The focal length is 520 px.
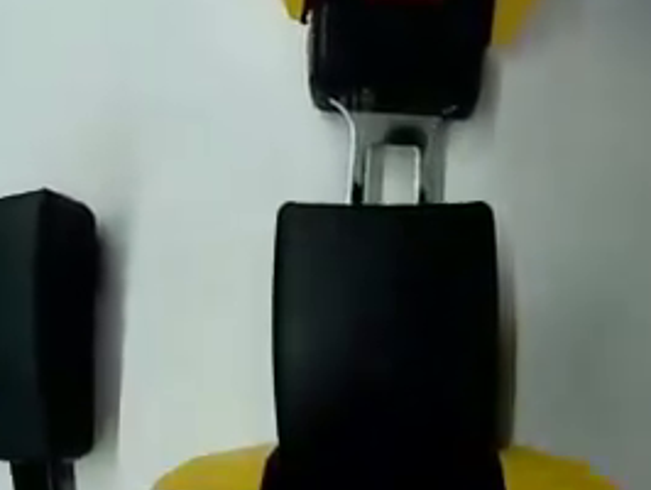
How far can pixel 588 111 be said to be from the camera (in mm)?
146

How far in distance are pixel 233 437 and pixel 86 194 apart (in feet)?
0.294

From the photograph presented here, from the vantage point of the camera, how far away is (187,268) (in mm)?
148

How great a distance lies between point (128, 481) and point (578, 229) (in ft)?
0.496

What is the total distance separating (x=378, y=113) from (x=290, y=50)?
0.044 meters

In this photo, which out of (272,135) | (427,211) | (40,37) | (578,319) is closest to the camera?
(427,211)

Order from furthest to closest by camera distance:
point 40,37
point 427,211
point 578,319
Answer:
point 40,37, point 578,319, point 427,211

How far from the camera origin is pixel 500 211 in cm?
14.1

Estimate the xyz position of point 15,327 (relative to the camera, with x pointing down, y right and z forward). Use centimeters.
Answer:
(2.3, -8.3, 12.0)

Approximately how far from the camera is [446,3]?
0.133m

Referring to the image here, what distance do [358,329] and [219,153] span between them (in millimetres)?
78

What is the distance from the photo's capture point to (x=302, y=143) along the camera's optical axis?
0.153 m

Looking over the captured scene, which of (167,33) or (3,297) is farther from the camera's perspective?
(167,33)

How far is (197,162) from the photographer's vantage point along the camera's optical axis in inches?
6.13

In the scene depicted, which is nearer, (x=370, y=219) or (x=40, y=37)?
(x=370, y=219)

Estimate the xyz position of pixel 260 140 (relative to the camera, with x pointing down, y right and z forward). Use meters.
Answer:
(-0.031, -0.020, 0.155)

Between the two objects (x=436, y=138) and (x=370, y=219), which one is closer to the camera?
(x=370, y=219)

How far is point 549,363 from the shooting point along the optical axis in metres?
0.129

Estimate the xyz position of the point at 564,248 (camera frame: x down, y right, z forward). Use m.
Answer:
(0.002, 0.068, 0.137)

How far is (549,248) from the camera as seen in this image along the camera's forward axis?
5.40 inches

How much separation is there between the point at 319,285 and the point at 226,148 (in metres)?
0.067

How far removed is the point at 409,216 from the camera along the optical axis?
0.109 meters

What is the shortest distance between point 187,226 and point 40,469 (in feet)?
0.287
